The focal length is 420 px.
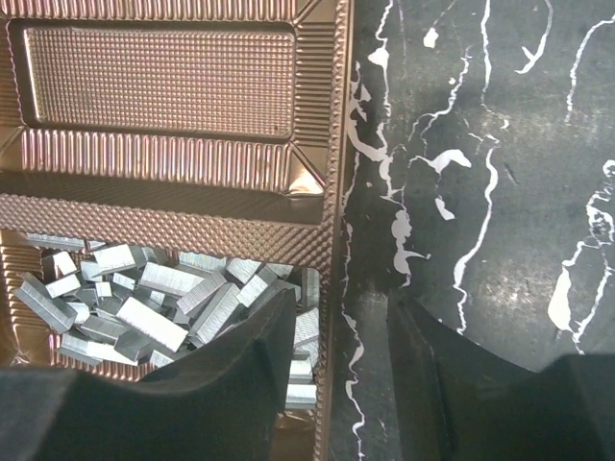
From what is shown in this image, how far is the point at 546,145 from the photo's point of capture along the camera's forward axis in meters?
0.15

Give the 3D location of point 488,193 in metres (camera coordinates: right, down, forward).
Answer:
(0.075, -0.015, 0.165)

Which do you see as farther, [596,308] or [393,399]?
[393,399]

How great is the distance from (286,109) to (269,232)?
0.209 ft

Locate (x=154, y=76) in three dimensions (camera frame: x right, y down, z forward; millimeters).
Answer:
(-69, -70, 196)

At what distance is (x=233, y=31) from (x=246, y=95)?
0.03 metres

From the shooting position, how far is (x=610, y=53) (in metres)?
0.14

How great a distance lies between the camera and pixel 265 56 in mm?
179

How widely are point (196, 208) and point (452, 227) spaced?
10.4cm

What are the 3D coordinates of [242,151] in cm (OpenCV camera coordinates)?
(-2.8, -3.5, 19.0)

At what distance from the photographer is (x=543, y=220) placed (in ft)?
0.53

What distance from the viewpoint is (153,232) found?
15.7 cm

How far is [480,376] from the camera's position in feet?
0.23

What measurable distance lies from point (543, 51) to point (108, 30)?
7.35 inches

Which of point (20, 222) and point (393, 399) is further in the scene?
point (393, 399)

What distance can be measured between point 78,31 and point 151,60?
3.9 centimetres

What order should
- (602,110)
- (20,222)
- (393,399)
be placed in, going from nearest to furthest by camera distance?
(602,110), (20,222), (393,399)

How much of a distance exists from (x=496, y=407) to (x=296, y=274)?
140mm

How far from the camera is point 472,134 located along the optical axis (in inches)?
6.39

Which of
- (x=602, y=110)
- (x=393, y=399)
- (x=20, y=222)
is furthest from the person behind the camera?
(x=393, y=399)

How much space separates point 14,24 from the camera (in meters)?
0.21

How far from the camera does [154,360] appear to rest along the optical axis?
8.40 inches

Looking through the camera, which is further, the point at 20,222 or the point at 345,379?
the point at 345,379
